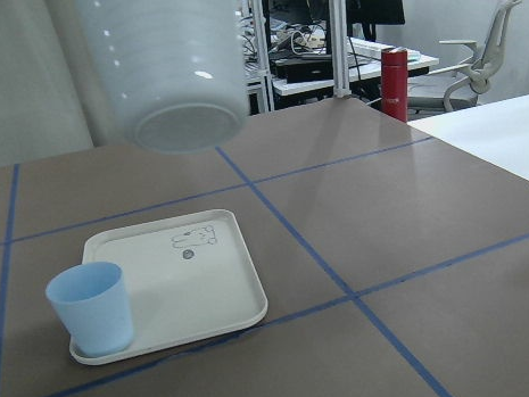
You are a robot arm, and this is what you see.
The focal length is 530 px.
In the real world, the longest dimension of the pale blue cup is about 0.101 metres.
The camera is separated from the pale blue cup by 0.555 metres.
